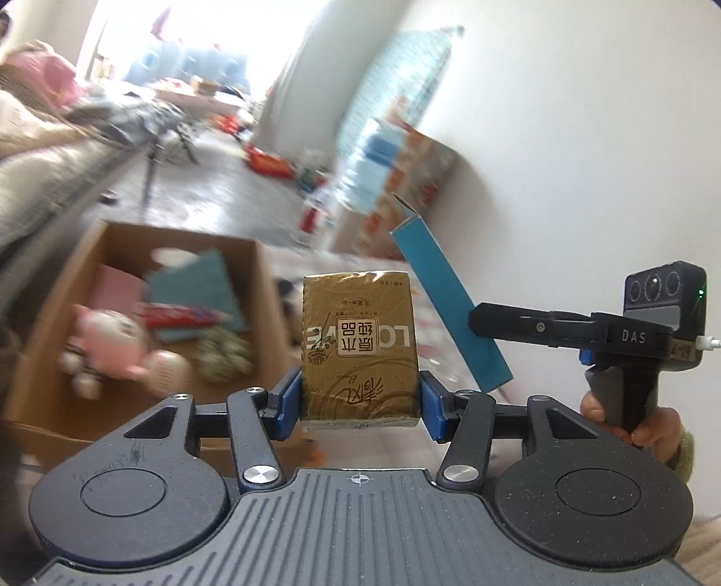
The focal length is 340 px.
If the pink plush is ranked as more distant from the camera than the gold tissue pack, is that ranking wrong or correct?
Correct.
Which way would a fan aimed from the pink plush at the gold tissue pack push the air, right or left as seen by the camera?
Right.
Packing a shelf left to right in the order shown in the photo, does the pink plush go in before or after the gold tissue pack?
Before.
